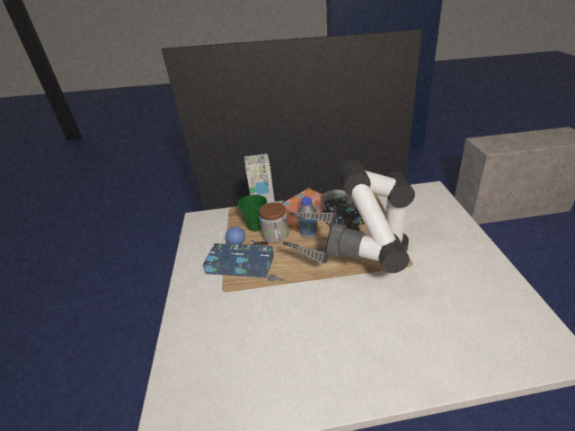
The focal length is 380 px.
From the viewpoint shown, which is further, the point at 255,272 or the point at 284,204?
the point at 284,204

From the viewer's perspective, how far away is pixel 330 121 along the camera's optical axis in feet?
4.963

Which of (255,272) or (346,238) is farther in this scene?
(255,272)

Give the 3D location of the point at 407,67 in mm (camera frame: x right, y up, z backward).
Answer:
(465, 573, -1415)

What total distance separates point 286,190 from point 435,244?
2.587 ft

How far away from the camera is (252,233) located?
1171 mm

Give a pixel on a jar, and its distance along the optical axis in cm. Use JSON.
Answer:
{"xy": [273, 222], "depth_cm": 107.3}

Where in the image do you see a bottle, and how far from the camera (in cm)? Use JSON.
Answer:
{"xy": [307, 224], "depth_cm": 108.8}

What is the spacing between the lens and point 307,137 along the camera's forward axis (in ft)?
5.066

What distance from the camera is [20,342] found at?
5.911 feet

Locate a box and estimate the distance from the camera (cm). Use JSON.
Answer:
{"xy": [239, 260], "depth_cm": 101.4}

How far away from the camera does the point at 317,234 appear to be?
1.133 m

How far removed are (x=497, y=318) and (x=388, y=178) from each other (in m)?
0.412

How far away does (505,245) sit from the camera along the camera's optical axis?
1.990 metres

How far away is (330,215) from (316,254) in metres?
0.105

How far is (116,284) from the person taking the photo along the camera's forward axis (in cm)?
205.4

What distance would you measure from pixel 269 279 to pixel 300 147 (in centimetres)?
73.7

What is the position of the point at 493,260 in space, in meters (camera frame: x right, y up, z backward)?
(0.559, -0.123, -0.969)

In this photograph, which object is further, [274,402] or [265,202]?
[265,202]

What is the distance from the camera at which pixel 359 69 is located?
1405 millimetres
